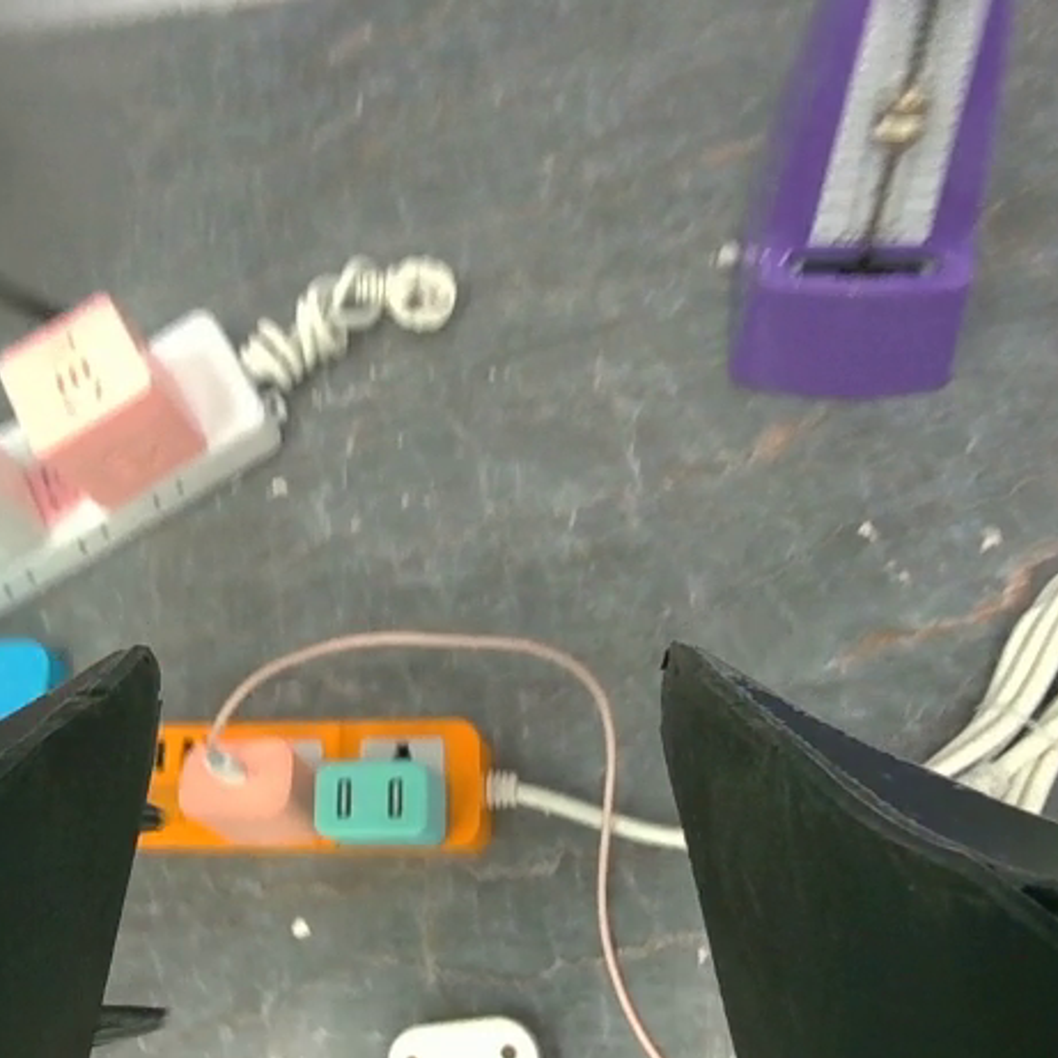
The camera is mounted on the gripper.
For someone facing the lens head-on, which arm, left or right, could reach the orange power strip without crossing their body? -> right
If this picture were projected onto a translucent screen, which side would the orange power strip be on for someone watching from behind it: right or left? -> right
